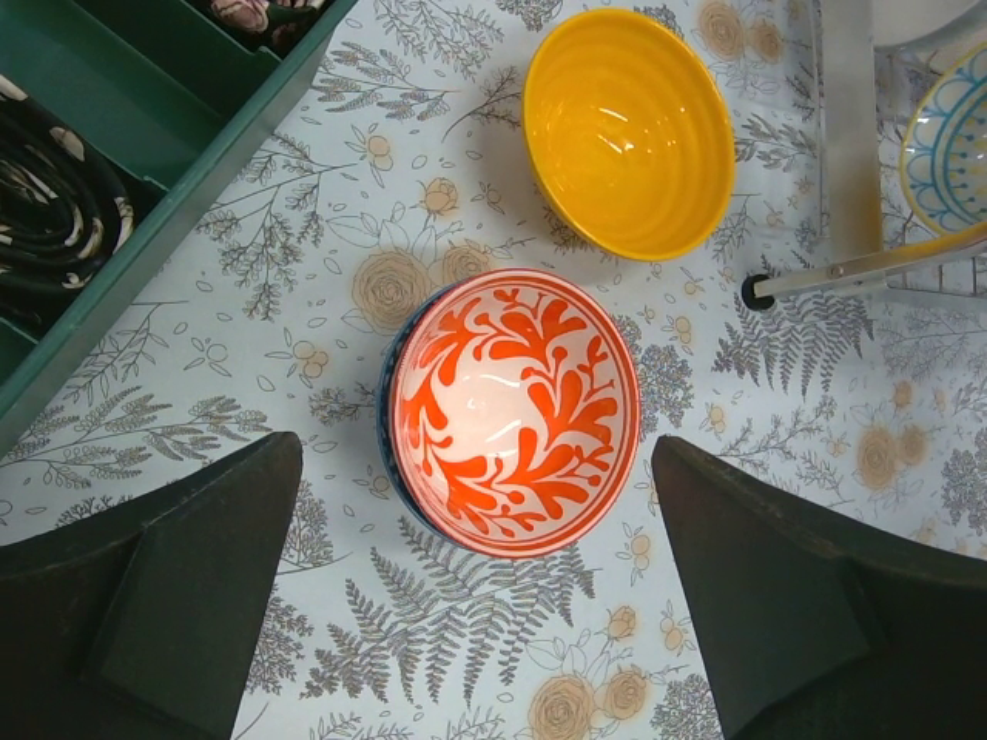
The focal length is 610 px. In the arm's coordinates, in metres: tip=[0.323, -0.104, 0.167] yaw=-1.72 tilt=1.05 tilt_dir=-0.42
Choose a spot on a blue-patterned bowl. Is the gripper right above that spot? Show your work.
Blue-patterned bowl: pixel (944, 150)
Spot straight below the gripper: (391, 446)
Error right in the image ≈ 0.329 m
Error up in the image ≈ 0.177 m
Image right, in the arm's axes = (cos(yaw), sin(yaw)) = (cos(-1.72), sin(-1.72)) = (-0.149, -0.989)
Image up, in the arm's axes = (-sin(yaw), cos(yaw)) = (0.989, -0.149)
Move = error right × image right + error up × image up = 0.329 × (-0.149, -0.989) + 0.177 × (0.989, -0.149) = (0.126, -0.352) m
Target = tip + move = (0.323, -0.104) + (0.126, -0.352) = (0.449, -0.456) m
Distance to move = √(0.126² + (-0.352)²) = 0.374 m
Lined up (within 0.02 m)? 0.374 ≥ 0.02, so no
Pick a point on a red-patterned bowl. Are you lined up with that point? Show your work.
Red-patterned bowl: pixel (515, 417)
Spot straight below the gripper: (391, 446)
Error right in the image ≈ 0.073 m
Error up in the image ≈ 0.014 m
Image right, in the arm's axes = (cos(yaw), sin(yaw)) = (cos(-1.72), sin(-1.72)) = (-0.149, -0.989)
Image up, in the arm's axes = (-sin(yaw), cos(yaw)) = (0.989, -0.149)
Move = error right × image right + error up × image up = 0.073 × (-0.149, -0.989) + 0.014 × (0.989, -0.149) = (0.003, -0.074) m
Target = tip + move = (0.323, -0.104) + (0.003, -0.074) = (0.326, -0.178) m
Distance to move = √(0.003² + (-0.074)²) = 0.074 m
Lined up (within 0.02 m)? 0.074 ≥ 0.02, so no
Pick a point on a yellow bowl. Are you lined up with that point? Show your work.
Yellow bowl: pixel (628, 131)
Spot straight below the gripper: (391, 446)
Error right in the image ≈ 0.143 m
Error up in the image ≈ 0.173 m
Image right, in the arm's axes = (cos(yaw), sin(yaw)) = (cos(-1.72), sin(-1.72)) = (-0.149, -0.989)
Image up, in the arm's axes = (-sin(yaw), cos(yaw)) = (0.989, -0.149)
Move = error right × image right + error up × image up = 0.143 × (-0.149, -0.989) + 0.173 × (0.989, -0.149) = (0.150, -0.167) m
Target = tip + move = (0.323, -0.104) + (0.150, -0.167) = (0.473, -0.271) m
Distance to move = √(0.150² + (-0.167)²) = 0.224 m
Lined up (within 0.02 m)? 0.224 ≥ 0.02, so no
